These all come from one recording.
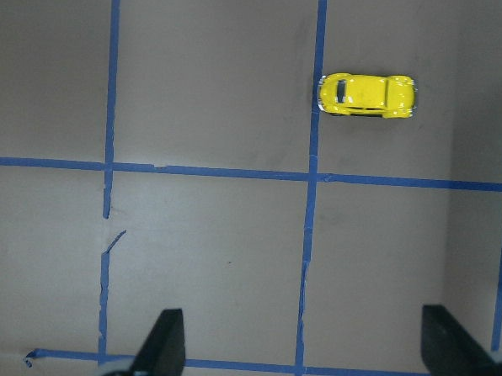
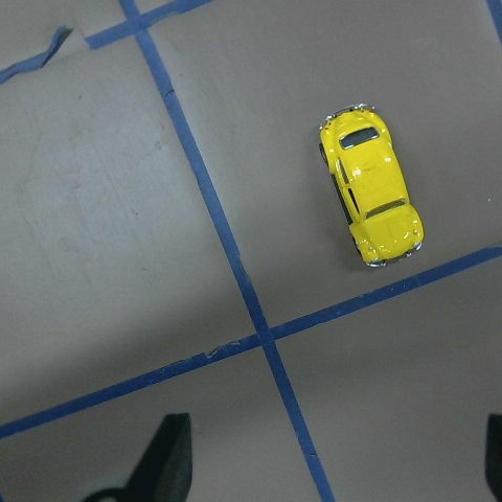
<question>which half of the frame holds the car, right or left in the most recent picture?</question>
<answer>right</answer>
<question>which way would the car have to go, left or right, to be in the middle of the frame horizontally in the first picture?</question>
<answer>left</answer>
